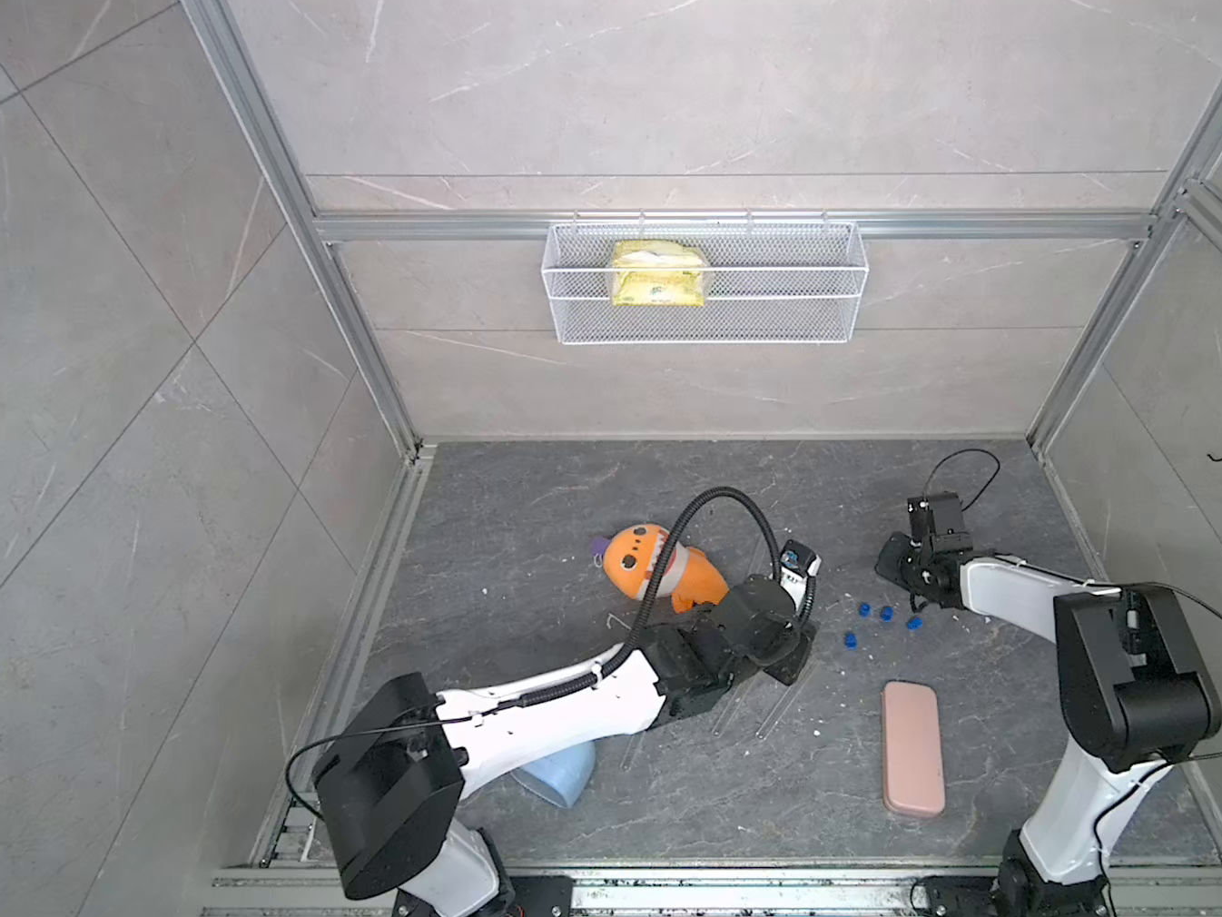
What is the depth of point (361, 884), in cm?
42.8
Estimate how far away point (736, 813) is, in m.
0.826
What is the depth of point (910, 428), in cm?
126.1
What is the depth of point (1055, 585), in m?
0.598
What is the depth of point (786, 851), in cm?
80.0
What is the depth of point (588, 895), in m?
0.771
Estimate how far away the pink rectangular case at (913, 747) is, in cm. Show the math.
True size ~ 16.5 cm
Endpoints: (913, 682), (913, 812)
Size in the image = 812 - 682 = 130 px
Focal length ~ 660 px
Distance from the camera = focal length * true size / size in the image = 660 * 16.5 / 130 = 83.8 cm
